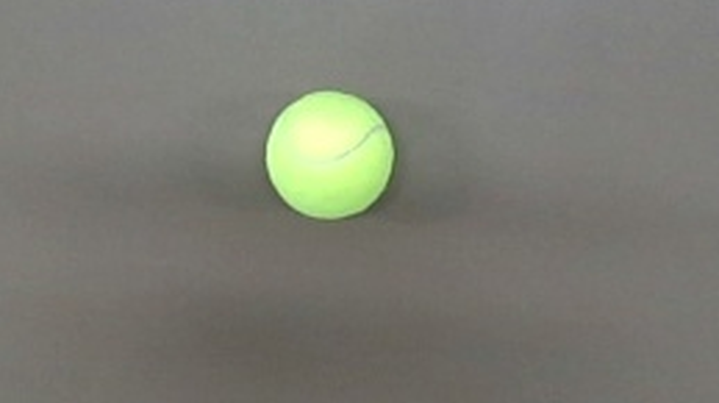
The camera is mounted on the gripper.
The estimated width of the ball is 6.6 cm.
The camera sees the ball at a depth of 53.2 cm.
